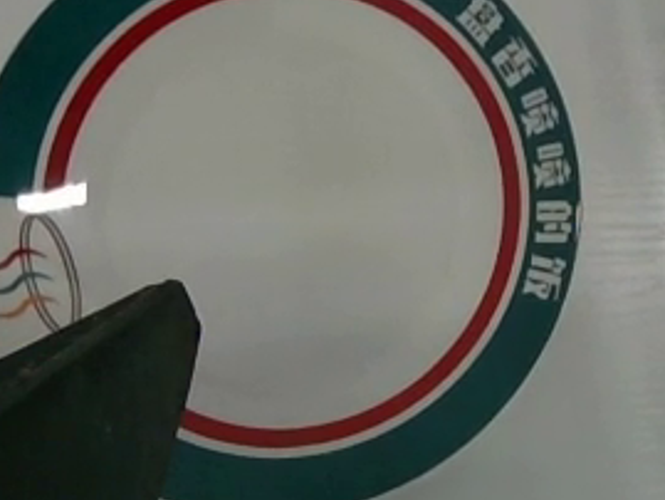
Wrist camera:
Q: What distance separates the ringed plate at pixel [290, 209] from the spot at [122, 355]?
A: around 8.2 in
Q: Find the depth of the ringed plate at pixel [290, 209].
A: around 13.2 in
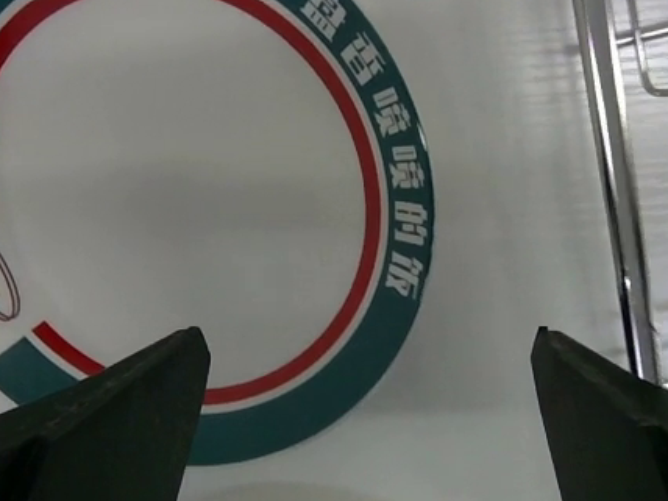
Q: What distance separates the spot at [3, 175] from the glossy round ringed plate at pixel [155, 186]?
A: around 2.3 in
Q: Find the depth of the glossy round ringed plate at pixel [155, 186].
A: around 9.1 in
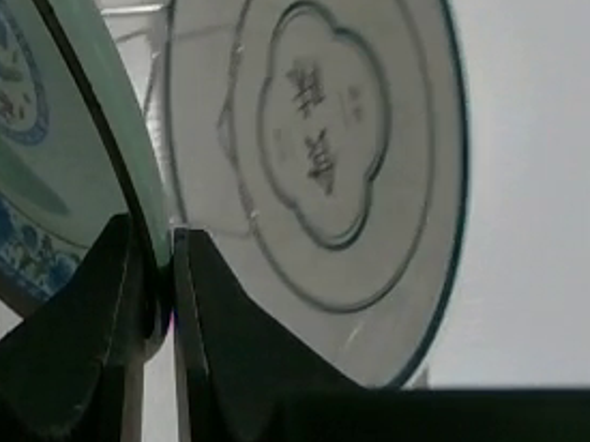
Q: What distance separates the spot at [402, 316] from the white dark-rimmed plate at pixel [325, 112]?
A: around 3.1 in
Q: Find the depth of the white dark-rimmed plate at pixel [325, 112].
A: around 11.9 in
